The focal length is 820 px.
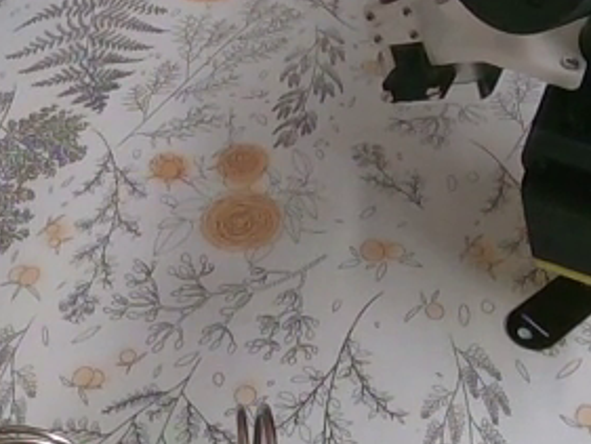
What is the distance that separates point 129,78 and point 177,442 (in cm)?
24.2

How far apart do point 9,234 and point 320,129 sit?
0.559 ft

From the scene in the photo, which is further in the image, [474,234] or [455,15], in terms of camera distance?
[474,234]

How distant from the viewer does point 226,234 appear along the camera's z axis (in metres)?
0.393

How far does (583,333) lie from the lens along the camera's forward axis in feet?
1.139

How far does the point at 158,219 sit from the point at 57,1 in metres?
0.225

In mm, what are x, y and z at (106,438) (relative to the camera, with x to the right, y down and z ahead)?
(-76, 86, 320)

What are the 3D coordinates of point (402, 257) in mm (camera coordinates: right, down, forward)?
(48, 17, 379)

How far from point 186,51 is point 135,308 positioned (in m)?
0.194

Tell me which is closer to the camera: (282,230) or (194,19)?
(282,230)

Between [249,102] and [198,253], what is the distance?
0.112 meters

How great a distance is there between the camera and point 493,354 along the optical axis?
1.120 feet

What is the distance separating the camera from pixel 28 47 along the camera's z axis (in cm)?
50.8

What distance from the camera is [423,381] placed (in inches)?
13.14

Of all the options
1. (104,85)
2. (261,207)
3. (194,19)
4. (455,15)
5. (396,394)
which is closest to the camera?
(455,15)

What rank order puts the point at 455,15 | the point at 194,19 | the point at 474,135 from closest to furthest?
the point at 455,15
the point at 474,135
the point at 194,19

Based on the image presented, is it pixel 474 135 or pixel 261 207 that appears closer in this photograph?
pixel 261 207

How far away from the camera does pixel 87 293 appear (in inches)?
14.60

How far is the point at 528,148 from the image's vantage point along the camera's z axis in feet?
0.912

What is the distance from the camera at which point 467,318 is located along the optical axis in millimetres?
354

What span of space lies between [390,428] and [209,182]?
16.2cm

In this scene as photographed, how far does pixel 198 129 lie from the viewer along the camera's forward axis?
446 mm

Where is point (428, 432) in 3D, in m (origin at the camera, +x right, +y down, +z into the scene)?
(0.051, 0.081, 0.319)
